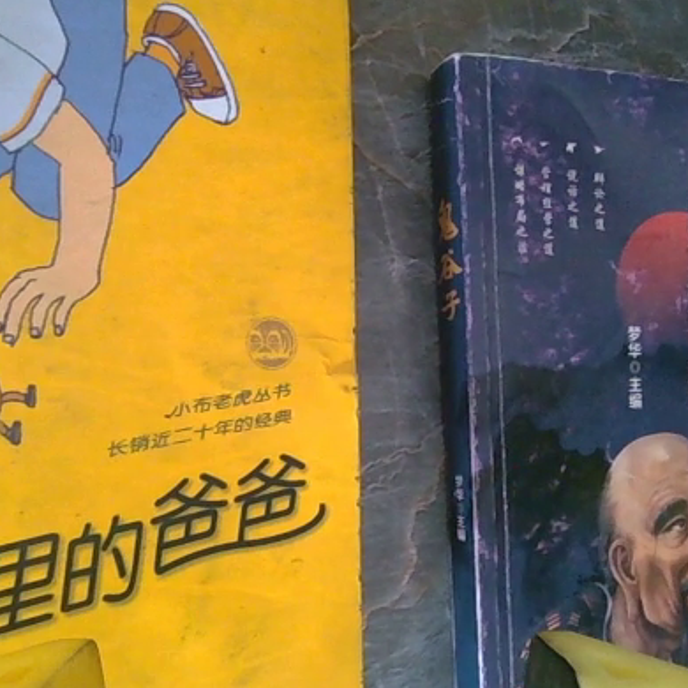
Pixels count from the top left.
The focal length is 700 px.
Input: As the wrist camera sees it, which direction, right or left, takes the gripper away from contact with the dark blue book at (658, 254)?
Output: left
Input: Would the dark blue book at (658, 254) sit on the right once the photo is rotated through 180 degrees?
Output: no
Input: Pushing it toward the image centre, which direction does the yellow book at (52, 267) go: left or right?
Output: right
